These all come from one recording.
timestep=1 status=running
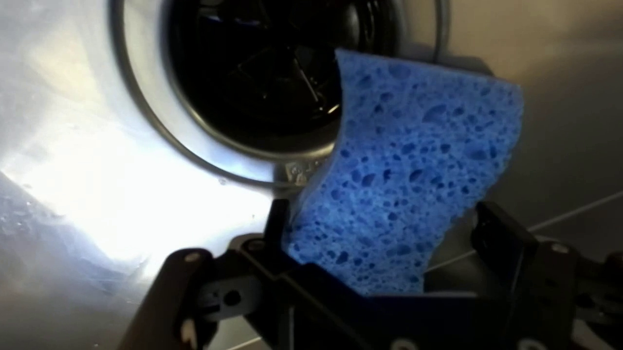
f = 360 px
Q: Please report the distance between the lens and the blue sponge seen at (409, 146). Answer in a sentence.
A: I'd say 13.6 cm.
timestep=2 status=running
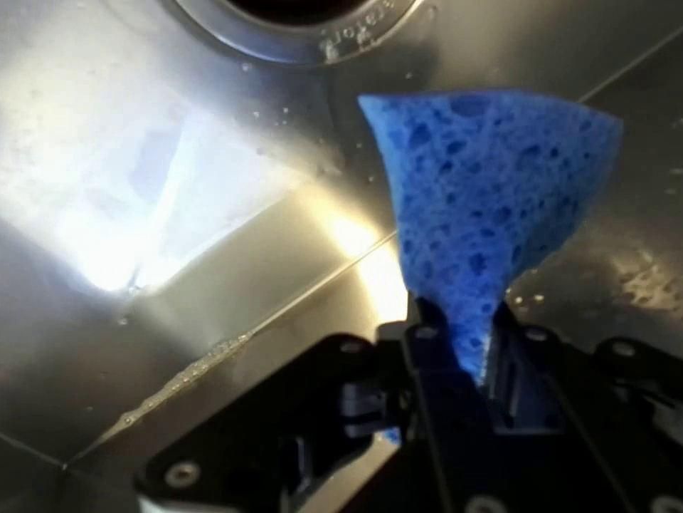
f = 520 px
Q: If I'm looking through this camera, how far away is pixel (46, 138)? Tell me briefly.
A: Close to 21.2 cm.
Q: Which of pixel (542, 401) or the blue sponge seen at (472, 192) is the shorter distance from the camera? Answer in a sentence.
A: Pretty sure it's pixel (542, 401).
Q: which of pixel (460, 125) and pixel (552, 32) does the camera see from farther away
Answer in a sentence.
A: That would be pixel (552, 32).
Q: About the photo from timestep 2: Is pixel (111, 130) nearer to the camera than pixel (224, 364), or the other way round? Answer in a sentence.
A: Pixel (111, 130) is nearer.
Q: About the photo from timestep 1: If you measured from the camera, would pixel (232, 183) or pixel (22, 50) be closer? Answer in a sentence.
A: Pixel (22, 50) sits closer.
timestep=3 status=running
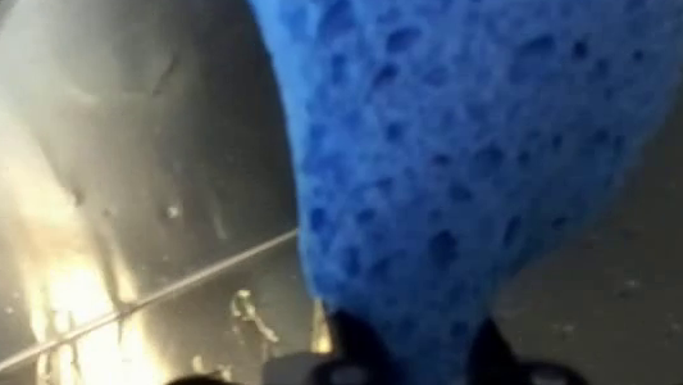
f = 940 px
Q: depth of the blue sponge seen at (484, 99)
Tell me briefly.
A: Somewhere near 14.8 cm.
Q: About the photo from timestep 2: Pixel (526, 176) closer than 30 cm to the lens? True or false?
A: True.
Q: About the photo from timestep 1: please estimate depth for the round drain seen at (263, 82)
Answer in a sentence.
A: The camera is 16.9 cm from the round drain seen at (263, 82).
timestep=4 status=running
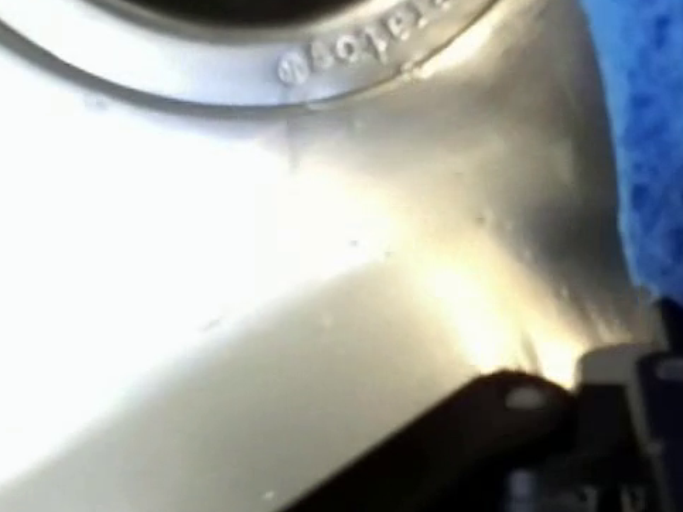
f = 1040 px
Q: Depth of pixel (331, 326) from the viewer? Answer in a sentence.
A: It's 21.4 cm away.
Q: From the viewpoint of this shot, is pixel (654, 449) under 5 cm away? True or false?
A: False.
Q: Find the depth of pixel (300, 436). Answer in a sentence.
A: Pixel (300, 436) sits about 22.8 cm away.
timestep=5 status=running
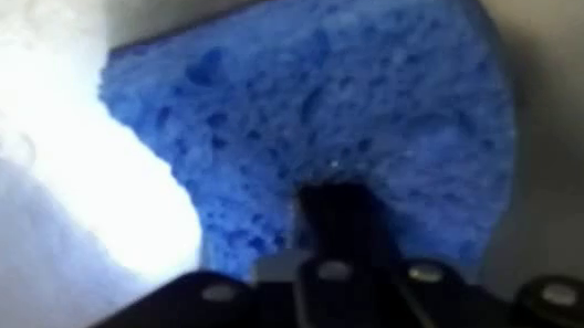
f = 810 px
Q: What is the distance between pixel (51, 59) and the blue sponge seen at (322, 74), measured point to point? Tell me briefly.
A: Roughly 5.5 cm.
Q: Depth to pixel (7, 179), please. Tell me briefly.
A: Maybe 17.2 cm.
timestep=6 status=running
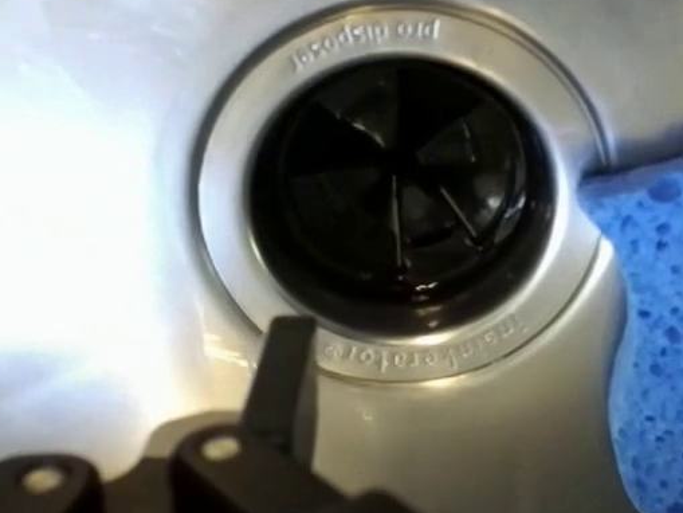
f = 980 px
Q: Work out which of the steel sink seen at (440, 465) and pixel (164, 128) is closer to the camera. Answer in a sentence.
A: That would be pixel (164, 128).
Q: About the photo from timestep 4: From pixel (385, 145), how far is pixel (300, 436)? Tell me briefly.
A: Just about 7.0 cm.
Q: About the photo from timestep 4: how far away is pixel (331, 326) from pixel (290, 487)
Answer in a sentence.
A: The distance is about 4.3 cm.
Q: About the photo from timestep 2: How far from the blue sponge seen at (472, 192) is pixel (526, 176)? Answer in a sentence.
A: It comes to 1.5 cm.
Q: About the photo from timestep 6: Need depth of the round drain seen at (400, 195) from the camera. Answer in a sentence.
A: I'd estimate 31.1 cm.
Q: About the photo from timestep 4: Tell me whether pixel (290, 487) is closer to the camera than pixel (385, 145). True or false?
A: False.
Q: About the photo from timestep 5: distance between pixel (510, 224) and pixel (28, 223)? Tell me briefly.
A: Somewhere around 10.7 cm.
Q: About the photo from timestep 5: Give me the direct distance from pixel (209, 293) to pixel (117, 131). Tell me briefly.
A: Looks like 6.2 cm.
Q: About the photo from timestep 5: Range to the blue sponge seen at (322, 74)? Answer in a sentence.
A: Its depth is about 15.1 cm.
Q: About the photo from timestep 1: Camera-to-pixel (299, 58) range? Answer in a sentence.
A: I'd say 16.7 cm.
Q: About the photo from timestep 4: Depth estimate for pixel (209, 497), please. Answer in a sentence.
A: It's about 23.6 cm away.
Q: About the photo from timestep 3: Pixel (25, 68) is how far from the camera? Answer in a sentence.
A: That's 21.6 cm.
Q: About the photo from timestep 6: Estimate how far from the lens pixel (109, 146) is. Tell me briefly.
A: Depth: 26.9 cm.
